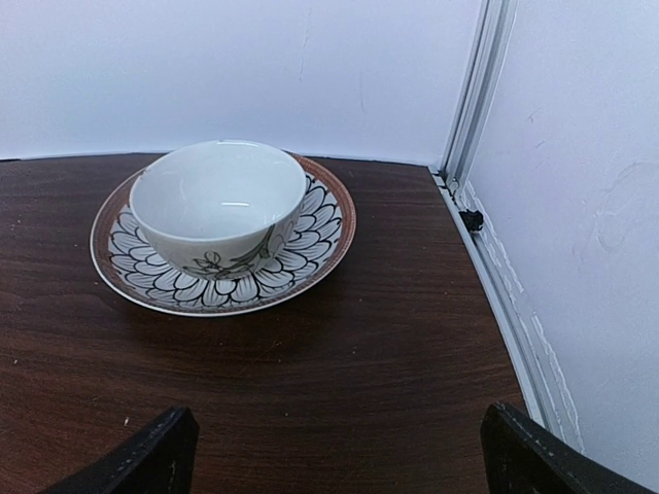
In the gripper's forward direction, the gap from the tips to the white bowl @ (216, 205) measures 0.182 m.
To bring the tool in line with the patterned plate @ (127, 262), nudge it left.
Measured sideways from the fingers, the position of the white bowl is 0.092 m to the left.
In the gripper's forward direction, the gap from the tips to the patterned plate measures 0.136 m.
